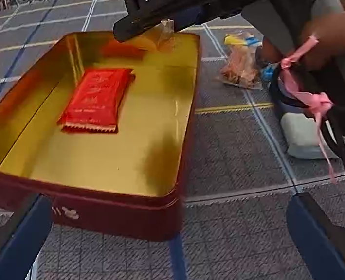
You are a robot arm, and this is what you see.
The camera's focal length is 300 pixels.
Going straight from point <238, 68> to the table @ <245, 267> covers 22.5 centimetres.
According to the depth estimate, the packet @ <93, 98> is 30.4 centimetres from the camera.
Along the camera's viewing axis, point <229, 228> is 20.8 centimetres out.
